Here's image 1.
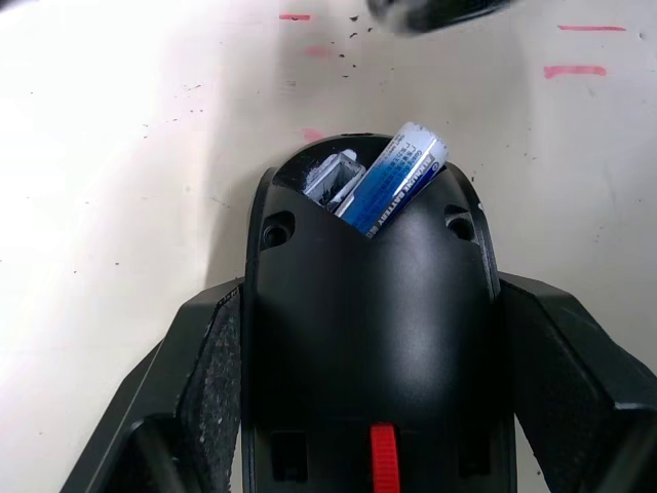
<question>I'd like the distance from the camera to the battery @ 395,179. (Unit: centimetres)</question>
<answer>9.1</answer>
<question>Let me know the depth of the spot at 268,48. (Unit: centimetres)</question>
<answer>13.8</answer>
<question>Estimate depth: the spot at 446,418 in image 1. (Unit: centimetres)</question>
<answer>7.5</answer>
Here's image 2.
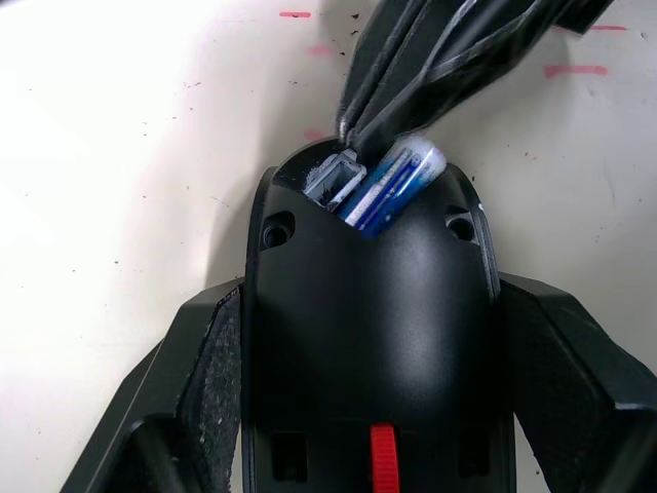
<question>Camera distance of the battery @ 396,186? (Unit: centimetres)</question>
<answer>8.8</answer>
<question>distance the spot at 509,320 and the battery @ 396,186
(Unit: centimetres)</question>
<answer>3.6</answer>
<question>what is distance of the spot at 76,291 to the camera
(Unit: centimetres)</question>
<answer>10.7</answer>
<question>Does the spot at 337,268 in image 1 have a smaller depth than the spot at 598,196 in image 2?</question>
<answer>Yes.</answer>
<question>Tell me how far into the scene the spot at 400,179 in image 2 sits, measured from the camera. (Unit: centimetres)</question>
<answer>8.8</answer>
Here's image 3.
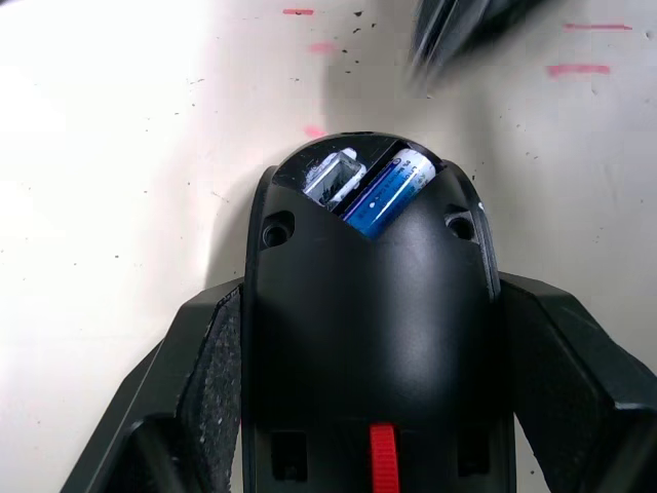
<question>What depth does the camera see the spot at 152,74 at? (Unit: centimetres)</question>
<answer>13.2</answer>
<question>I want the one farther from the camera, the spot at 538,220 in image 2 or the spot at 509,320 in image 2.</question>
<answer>spot at 538,220 in image 2</answer>
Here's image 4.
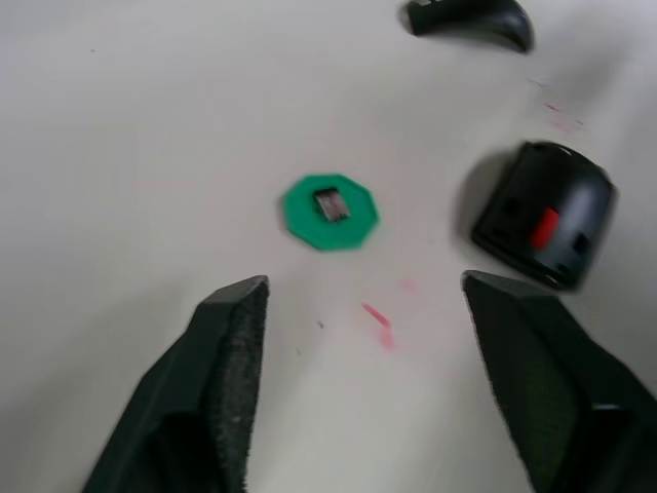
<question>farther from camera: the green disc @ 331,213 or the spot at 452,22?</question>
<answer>spot at 452,22</answer>
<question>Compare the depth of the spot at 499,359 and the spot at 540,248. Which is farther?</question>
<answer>spot at 540,248</answer>
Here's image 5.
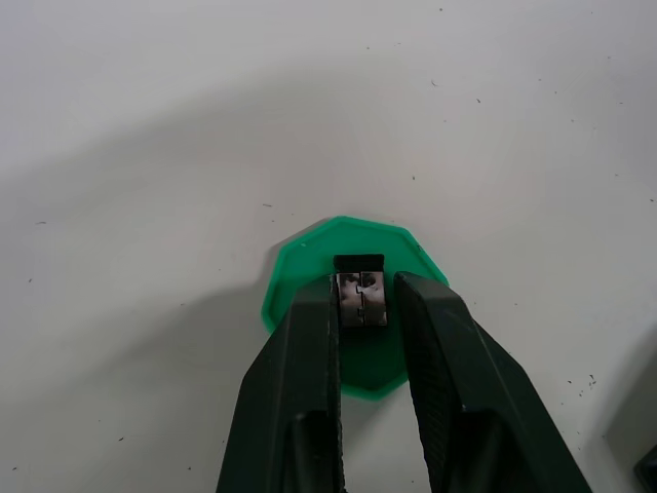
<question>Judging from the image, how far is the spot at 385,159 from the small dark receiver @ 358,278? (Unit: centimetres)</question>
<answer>4.2</answer>
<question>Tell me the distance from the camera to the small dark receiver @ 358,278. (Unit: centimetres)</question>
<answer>10.1</answer>
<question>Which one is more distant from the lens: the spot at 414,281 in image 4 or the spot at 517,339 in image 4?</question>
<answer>spot at 414,281 in image 4</answer>
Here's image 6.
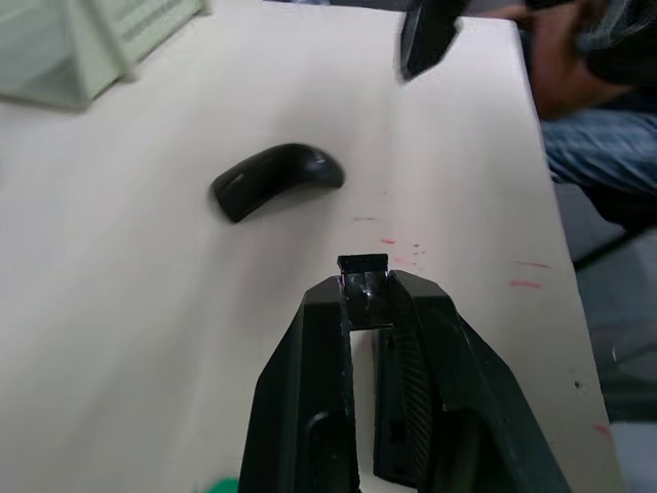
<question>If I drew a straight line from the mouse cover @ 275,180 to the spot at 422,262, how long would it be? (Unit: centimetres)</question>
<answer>12.6</answer>
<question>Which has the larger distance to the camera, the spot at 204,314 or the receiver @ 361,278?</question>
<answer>spot at 204,314</answer>
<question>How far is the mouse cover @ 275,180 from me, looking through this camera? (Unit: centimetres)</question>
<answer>31.1</answer>
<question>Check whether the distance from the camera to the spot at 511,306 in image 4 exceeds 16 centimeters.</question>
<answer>No.</answer>
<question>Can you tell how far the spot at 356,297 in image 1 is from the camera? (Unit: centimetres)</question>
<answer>8.1</answer>
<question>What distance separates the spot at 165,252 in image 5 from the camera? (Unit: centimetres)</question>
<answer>11.1</answer>
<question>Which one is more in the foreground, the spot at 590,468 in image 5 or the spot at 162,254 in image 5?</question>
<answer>spot at 590,468 in image 5</answer>
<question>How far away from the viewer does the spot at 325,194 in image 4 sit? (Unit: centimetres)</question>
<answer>19.5</answer>
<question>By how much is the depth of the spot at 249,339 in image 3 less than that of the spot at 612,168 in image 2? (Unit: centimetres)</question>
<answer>3.6</answer>
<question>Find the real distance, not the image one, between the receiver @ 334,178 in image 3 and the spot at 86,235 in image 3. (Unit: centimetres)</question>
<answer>7.2</answer>
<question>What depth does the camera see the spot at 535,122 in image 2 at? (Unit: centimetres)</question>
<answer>12.3</answer>
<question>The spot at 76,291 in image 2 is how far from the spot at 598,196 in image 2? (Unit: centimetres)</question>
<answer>14.7</answer>
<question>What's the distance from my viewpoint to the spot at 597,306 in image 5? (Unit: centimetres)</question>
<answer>10.5</answer>
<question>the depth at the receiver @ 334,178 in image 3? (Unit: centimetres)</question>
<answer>9.8</answer>
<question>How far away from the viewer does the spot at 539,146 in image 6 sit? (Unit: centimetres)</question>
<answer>37.4</answer>
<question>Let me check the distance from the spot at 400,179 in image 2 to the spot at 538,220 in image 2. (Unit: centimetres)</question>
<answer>5.0</answer>
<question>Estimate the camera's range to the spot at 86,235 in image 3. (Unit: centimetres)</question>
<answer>11.3</answer>
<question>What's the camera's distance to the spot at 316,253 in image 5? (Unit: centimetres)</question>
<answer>10.6</answer>
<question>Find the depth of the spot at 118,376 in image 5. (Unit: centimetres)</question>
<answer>9.6</answer>
